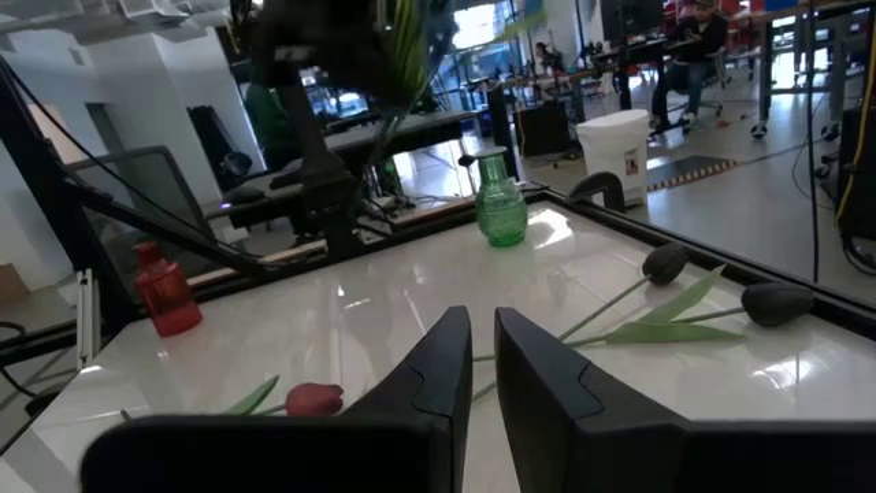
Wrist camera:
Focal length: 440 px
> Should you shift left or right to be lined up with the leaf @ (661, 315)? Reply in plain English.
Right, that's it.
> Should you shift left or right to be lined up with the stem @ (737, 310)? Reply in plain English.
Right, that's it.
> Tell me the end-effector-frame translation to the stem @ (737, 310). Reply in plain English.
You'd move 9.6 inches right, 5.0 inches down and 9.3 inches forward.
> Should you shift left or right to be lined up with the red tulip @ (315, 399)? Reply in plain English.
Left, that's it.
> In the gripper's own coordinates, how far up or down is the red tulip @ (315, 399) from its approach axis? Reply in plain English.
You'd move 7.3 inches down.
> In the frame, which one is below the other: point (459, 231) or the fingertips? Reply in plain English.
In the frame, the fingertips are below point (459, 231).
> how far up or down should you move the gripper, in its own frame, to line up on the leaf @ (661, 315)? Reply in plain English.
You'd move 5.2 inches down.
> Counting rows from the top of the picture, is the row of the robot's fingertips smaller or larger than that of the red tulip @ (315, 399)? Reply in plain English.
The row number is smaller for the robot's fingertips.
